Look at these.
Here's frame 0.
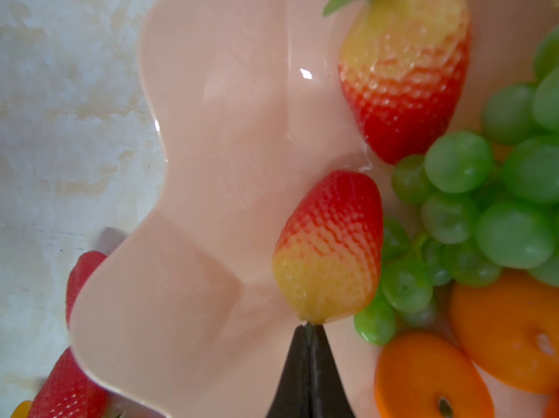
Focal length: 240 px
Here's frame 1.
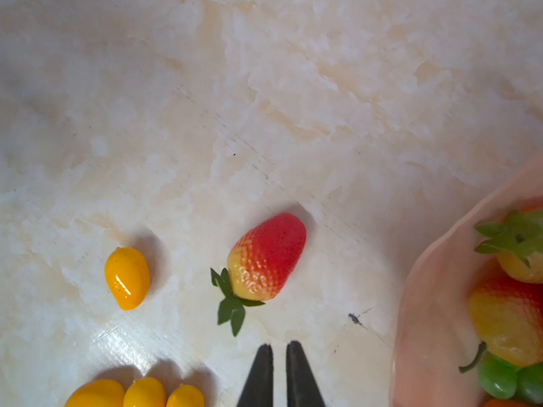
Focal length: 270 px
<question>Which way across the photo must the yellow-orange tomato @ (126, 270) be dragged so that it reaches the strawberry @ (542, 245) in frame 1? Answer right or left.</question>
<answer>right</answer>
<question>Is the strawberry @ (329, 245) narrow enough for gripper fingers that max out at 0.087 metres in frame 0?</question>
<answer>yep</answer>
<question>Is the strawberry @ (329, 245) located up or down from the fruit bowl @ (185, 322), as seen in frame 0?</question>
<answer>up</answer>
